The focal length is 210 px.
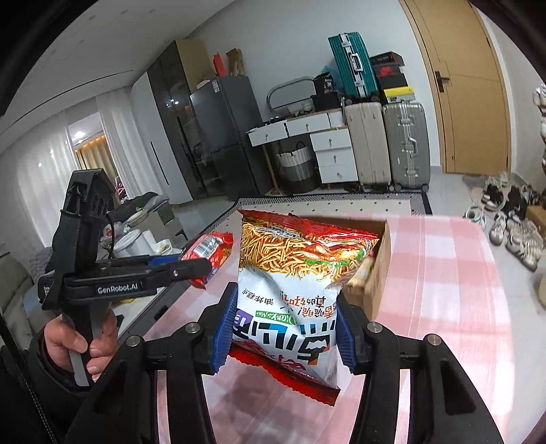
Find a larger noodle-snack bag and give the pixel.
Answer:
[297, 283]

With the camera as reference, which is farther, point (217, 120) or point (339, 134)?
point (217, 120)

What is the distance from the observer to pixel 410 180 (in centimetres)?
142.9

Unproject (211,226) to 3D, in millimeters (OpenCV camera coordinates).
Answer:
(-715, -103, 2027)

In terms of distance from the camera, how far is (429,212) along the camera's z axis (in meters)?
1.173

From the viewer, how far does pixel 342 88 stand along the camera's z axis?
1.389 metres

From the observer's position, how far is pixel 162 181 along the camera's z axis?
2.940 m

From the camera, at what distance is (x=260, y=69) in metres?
1.782

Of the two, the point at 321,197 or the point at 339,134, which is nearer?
the point at 339,134

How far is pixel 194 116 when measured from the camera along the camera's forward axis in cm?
205.9

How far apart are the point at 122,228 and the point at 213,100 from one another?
154.6cm

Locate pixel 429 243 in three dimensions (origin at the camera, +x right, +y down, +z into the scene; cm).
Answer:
(31.4, 1.4, 36.8)

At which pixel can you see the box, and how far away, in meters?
(380, 270), 0.249 meters

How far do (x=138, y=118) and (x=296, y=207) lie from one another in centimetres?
303.0

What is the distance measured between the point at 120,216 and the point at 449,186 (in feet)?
9.262

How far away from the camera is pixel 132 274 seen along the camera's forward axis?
12.1 cm

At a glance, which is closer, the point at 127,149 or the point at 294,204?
the point at 294,204

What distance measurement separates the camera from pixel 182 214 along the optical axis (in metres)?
2.775

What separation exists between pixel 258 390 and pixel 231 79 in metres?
2.429
